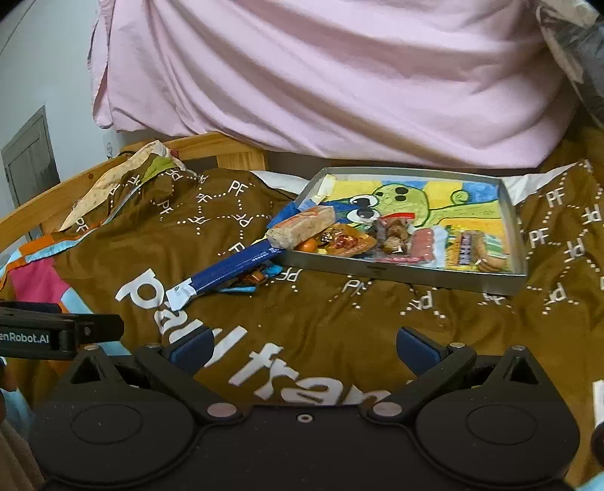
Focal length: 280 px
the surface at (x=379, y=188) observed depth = 20 in
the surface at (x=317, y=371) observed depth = 10 in
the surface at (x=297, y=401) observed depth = 9 in
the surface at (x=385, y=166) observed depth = 20 in
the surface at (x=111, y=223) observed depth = 15 in
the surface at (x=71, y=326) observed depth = 5 in
